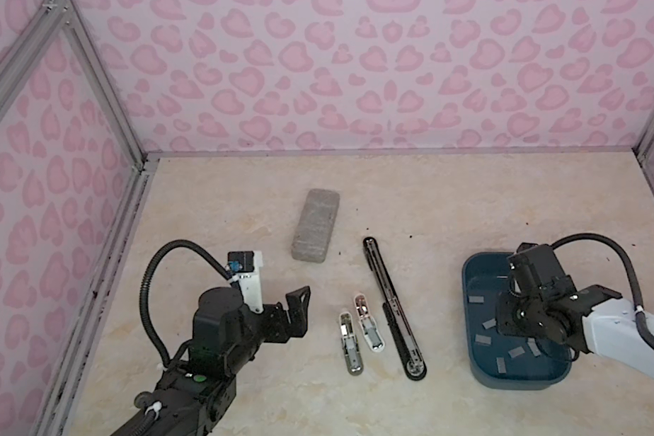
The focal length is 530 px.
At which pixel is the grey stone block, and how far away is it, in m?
(312, 236), 1.050 m
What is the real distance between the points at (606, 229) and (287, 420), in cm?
73.5
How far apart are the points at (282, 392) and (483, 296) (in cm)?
39.9
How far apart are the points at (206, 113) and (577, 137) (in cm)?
86.3
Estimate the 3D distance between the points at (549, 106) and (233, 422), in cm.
90.3
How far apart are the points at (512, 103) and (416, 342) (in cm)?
57.6
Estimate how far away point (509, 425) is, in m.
0.845
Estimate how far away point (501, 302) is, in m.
0.830
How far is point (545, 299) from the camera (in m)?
0.709
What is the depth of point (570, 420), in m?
0.852
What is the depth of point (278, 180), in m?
1.190
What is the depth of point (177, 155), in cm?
125.6
